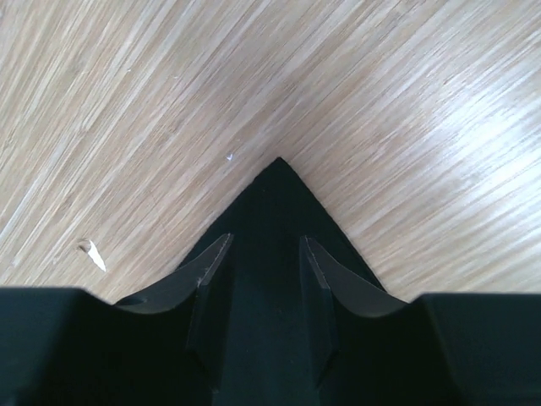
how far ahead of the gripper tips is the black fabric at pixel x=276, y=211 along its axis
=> Around 0.020 meters forward.
